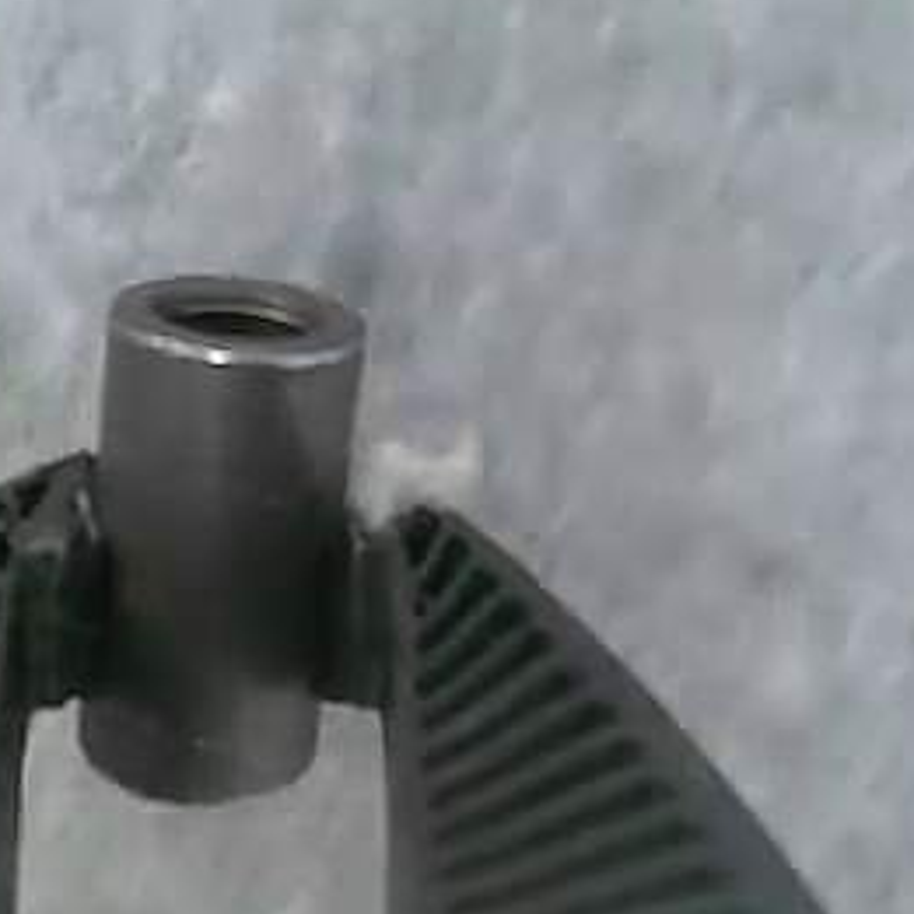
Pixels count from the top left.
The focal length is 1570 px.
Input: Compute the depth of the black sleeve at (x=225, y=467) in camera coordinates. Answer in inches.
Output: 4.6
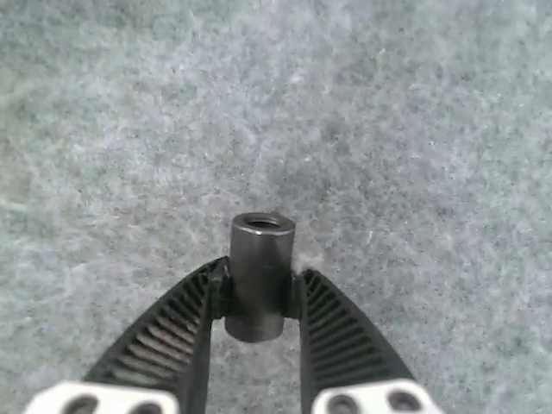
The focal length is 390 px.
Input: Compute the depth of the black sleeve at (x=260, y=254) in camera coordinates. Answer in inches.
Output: 4.5
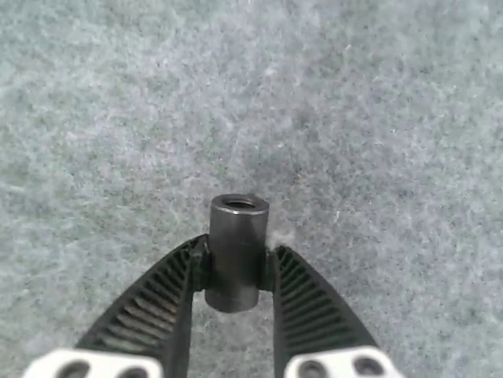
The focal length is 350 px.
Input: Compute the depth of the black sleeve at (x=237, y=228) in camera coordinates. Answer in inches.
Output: 4.5
